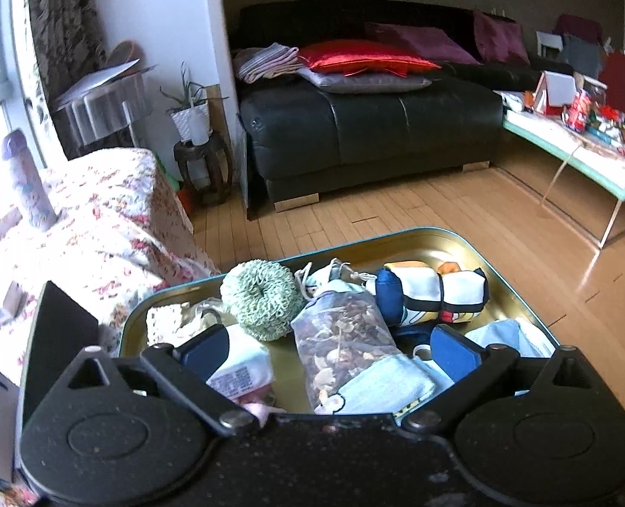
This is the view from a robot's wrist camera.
At what distance from the camera does the spot at pixel column 496, row 372 appear?
a) 4.9 in
b) 8.3 in
c) 2.9 in
d) 1.8 in
-> c
What depth would a depth sensor at the camera report for the spot at pixel column 467, row 84?
a) 58.2 in
b) 39.1 in
-> b
What's farther from the viewpoint: the spot at pixel column 199, row 202 or the spot at pixel column 346, row 121?
a) the spot at pixel column 346, row 121
b) the spot at pixel column 199, row 202
-> b
